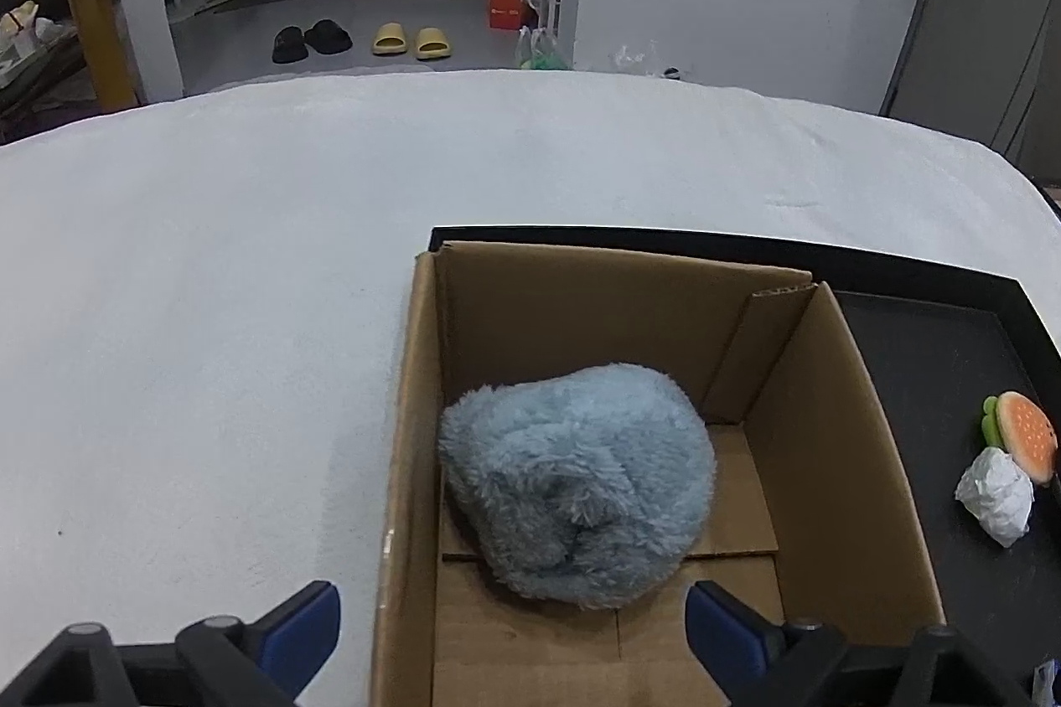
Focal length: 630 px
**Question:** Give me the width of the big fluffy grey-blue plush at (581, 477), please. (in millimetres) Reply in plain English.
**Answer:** Edge to edge, the big fluffy grey-blue plush at (581, 477) spans 81 mm.

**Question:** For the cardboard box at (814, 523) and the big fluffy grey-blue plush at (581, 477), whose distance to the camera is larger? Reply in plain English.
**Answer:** Checking the cardboard box at (814, 523) against the big fluffy grey-blue plush at (581, 477), the farther from the camera turns out to be the cardboard box.

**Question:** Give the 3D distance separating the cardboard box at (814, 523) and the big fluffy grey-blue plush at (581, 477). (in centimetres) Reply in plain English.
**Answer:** The distance separating the cardboard box at (814, 523) and the big fluffy grey-blue plush at (581, 477) is roughly 10.3 cm.

